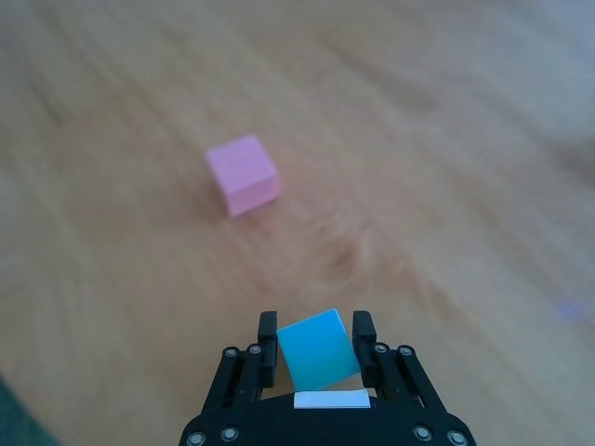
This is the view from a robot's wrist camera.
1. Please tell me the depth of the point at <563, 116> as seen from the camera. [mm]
267 millimetres.
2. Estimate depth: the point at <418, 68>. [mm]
280 millimetres.
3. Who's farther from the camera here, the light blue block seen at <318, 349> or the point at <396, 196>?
The point at <396, 196>.
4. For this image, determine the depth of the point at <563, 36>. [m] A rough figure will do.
0.30 metres.
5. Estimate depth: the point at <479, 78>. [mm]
278 millimetres.
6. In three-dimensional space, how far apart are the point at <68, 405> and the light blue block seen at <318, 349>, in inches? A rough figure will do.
5 inches.
